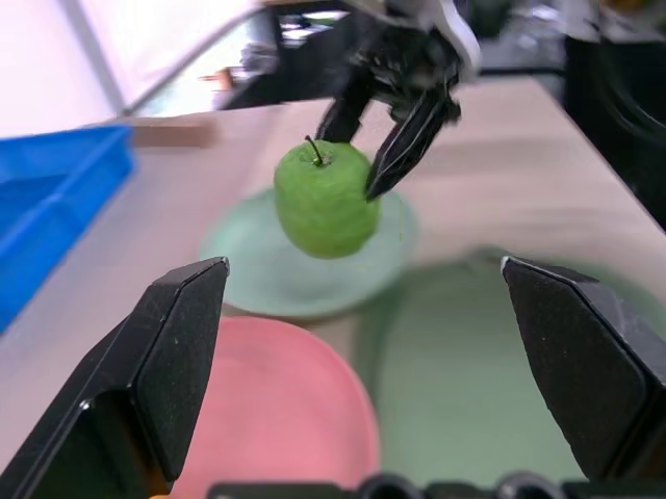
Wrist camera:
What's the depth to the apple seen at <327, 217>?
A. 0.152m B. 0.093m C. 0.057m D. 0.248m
D
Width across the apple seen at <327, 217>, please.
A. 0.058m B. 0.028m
A
